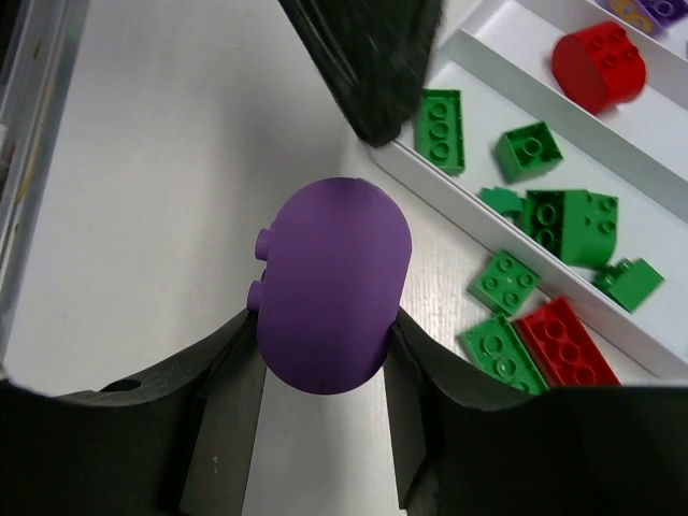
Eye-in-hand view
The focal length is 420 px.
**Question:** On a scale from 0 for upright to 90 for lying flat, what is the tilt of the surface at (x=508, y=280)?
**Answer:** 88 degrees

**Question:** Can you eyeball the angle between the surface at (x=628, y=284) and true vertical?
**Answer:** 89 degrees

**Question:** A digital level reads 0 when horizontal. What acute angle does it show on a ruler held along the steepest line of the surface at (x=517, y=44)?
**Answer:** 0 degrees

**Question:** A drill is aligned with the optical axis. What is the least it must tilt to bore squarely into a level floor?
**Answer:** 15 degrees

